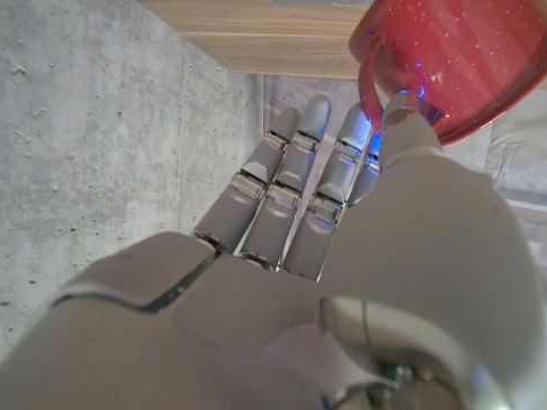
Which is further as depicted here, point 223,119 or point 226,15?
point 223,119

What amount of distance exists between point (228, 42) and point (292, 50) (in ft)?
0.38

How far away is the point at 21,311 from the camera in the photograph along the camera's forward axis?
344 millimetres

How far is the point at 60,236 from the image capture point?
0.37 metres

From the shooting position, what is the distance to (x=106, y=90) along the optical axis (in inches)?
15.35

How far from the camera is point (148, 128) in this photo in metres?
0.46

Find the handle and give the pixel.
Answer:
(368, 84)

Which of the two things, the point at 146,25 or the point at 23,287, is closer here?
the point at 23,287

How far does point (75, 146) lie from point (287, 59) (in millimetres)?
362

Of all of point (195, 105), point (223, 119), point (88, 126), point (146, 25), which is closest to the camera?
point (88, 126)

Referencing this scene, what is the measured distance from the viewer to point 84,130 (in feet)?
1.23

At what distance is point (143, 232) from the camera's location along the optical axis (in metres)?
0.48

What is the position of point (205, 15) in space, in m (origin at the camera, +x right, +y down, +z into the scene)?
(-0.096, -0.259, 0.403)

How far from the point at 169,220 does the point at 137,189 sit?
0.09m

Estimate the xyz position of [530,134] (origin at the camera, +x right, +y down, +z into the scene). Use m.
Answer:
(0.484, -0.123, 0.416)

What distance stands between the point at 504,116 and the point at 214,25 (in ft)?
1.78

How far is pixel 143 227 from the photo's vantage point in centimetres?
48.0

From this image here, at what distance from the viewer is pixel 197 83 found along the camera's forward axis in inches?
21.43
